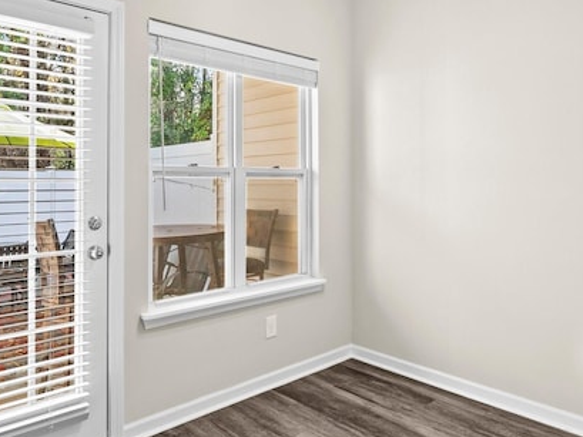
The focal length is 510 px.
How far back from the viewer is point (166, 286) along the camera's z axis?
274 centimetres

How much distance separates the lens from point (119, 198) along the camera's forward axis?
2.42m

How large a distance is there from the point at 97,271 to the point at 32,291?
11.0 inches

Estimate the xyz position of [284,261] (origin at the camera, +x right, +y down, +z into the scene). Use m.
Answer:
(-0.04, 0.27, 3.31)

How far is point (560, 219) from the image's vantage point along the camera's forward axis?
2.50m

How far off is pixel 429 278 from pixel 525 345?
2.16 feet

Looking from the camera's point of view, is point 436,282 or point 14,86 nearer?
point 14,86

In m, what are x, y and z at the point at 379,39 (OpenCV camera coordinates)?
(0.59, -1.19, 3.26)

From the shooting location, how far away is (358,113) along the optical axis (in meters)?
3.46

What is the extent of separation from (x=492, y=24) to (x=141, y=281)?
230 centimetres

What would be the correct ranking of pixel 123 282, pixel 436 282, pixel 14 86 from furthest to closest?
1. pixel 436 282
2. pixel 123 282
3. pixel 14 86

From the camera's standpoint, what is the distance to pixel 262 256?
319cm

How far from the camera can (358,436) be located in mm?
2538

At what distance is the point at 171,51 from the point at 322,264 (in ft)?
5.41

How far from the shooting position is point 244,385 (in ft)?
9.82

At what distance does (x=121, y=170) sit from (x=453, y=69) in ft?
6.29

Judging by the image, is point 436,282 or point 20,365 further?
point 436,282

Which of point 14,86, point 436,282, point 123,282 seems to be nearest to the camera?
point 14,86

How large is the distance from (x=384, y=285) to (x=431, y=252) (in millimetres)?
449

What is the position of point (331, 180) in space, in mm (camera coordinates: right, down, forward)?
(274, -265, 3415)

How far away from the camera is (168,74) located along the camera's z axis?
2.64m

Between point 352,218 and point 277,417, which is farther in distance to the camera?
point 352,218

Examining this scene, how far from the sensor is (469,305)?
2921 millimetres
